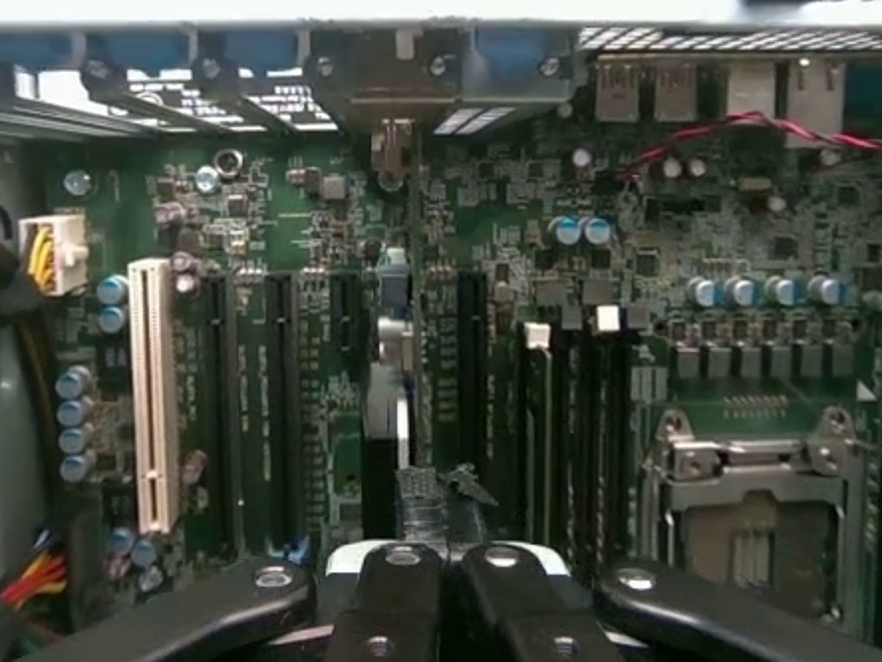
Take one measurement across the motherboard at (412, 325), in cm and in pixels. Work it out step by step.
Real span ≈ 27.3 cm
Edge pixels: (55, 309), (881, 348)
Span in the image = √((881 - 55)² + (348 - 309)²) = 827 px
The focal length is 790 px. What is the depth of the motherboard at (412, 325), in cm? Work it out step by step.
Distance = focal length × real span / span in the image = 790 × 27.3 / 827 = 26.1 cm
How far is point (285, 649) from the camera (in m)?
0.093
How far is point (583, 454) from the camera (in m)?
0.258
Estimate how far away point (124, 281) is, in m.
0.250
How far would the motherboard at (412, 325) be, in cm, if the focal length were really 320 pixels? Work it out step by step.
Distance = focal length × real span / span in the image = 320 × 27.3 / 827 = 10.6 cm
